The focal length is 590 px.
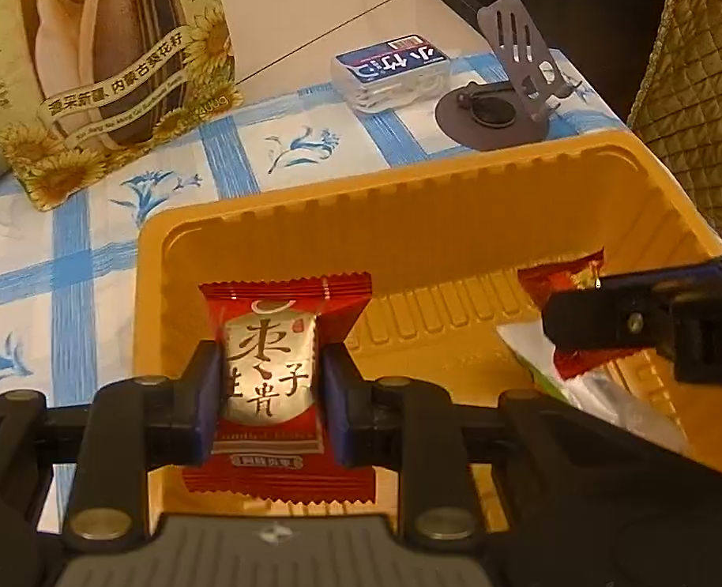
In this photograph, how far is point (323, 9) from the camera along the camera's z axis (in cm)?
55.5

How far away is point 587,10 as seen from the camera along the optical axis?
7.170 feet

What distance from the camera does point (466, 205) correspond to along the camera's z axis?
300 millimetres

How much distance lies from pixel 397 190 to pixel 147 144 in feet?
0.736

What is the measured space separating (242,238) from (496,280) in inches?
5.61

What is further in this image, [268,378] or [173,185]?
[173,185]

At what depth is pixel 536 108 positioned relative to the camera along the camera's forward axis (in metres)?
0.371

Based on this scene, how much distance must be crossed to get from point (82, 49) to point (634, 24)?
2450 millimetres

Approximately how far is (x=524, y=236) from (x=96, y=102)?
0.288m

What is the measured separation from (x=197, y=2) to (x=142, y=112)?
0.293ft

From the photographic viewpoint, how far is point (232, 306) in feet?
0.495

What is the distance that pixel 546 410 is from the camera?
0.095 meters

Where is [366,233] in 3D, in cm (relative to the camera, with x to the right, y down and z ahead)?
(0.3, -3.0, 29.7)

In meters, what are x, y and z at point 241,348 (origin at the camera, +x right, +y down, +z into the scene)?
(-0.029, 0.014, 0.142)

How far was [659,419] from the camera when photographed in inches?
9.58

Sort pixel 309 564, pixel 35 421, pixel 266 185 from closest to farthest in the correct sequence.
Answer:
pixel 309 564 → pixel 35 421 → pixel 266 185

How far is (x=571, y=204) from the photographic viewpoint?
31.5 cm

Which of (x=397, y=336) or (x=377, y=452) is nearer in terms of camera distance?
(x=377, y=452)

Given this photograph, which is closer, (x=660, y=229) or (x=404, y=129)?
(x=660, y=229)

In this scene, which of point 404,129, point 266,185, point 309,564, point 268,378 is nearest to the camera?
point 309,564

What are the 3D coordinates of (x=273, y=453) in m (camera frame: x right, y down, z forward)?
(-0.020, 0.039, 0.138)

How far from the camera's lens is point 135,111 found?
38.2 cm

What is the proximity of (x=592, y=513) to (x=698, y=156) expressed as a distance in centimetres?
82.8
